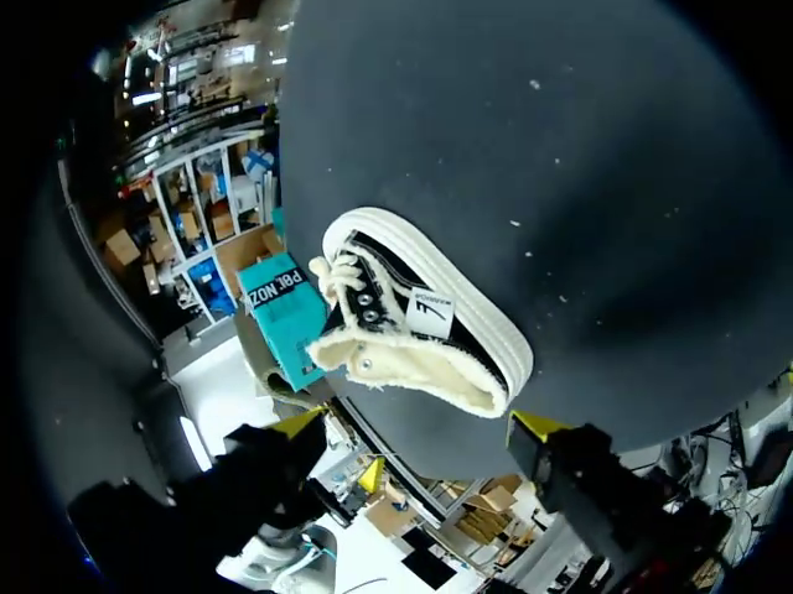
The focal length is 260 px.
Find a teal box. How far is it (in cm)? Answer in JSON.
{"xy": [288, 308], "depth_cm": 51.6}
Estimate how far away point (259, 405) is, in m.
3.033
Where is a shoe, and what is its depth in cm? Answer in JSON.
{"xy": [411, 324], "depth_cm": 19.0}
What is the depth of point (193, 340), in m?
2.913
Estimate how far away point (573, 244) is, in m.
0.135
